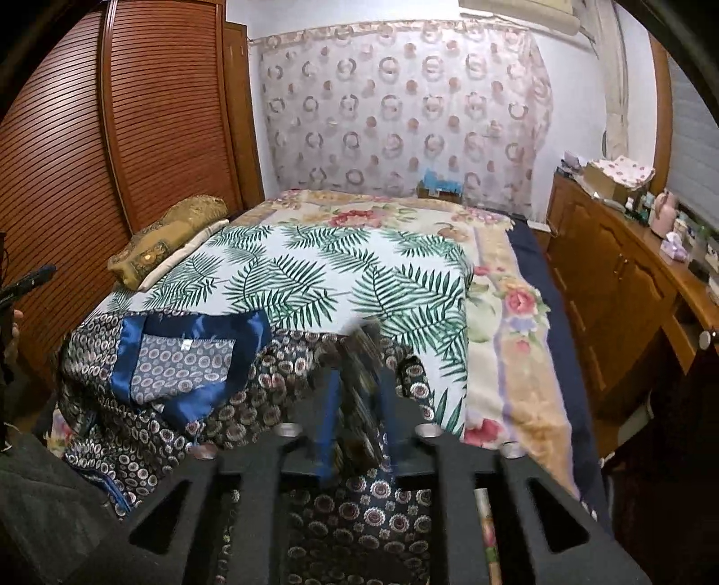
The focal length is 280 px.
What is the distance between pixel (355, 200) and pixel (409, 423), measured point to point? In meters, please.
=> 1.519 m
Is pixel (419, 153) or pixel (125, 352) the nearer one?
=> pixel (125, 352)
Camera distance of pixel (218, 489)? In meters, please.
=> 0.060 m or so.
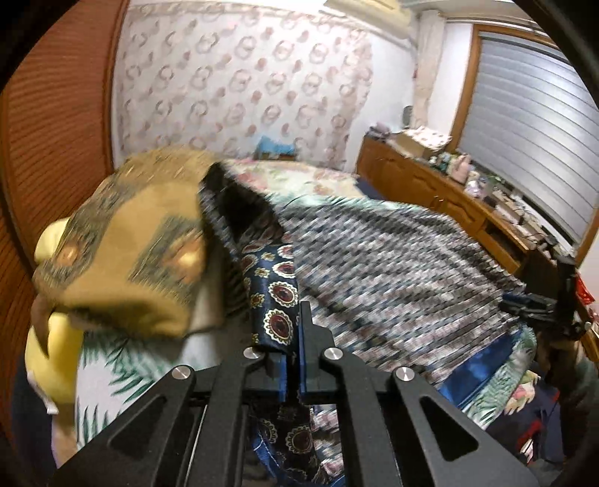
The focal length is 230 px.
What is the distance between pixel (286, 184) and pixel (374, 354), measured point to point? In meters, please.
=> 1.031 m
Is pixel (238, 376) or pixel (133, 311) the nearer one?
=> pixel (238, 376)
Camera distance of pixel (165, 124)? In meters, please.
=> 1.487 m or so.
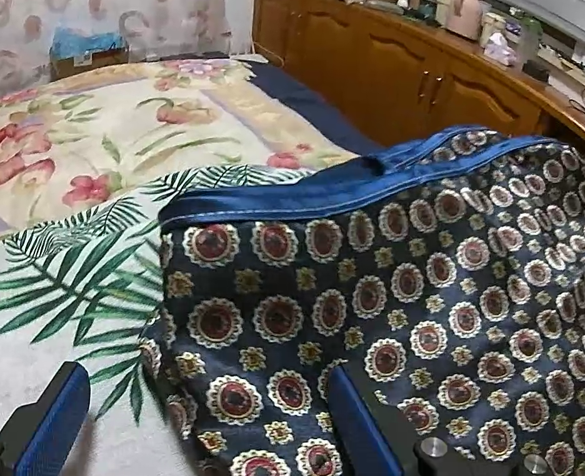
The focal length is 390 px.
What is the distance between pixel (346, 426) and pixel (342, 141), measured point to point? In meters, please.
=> 0.836 m
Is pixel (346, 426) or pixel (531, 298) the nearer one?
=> pixel (346, 426)
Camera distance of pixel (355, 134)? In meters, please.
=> 0.929 m or so.
